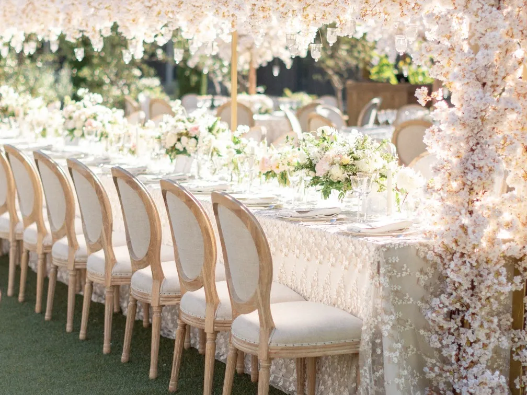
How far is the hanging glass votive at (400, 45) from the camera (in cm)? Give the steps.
Endpoints: (401, 34), (401, 53)
True size ≈ 9.4 cm
Apparent size = 53 − 34 = 19 px
Focal length ≈ 910 px
Distance = focal length × true size / apparent size = 910 × 9.4 / 19 = 450.2 cm
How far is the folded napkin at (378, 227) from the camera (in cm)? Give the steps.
Endpoints: (345, 230), (411, 224)
True size ≈ 30.3 cm
Apparent size = √((411 − 345)² + (230 − 224)²) = 66 px
Distance = focal length × true size / apparent size = 910 × 30.3 / 66 = 417.8 cm
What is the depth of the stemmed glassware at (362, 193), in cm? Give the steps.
Endpoints: (365, 172), (358, 221)
True size ≈ 23.7 cm
Apparent size = √((365 − 358)² + (221 − 172)²) = 49 px
Distance = focal length × true size / apparent size = 910 × 23.7 / 49 = 440.1 cm
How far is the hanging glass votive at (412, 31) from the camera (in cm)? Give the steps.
Endpoints: (411, 23), (411, 41)
True size ≈ 9.0 cm
Apparent size = 41 − 23 = 18 px
Distance = focal length × true size / apparent size = 910 × 9.0 / 18 = 455.0 cm
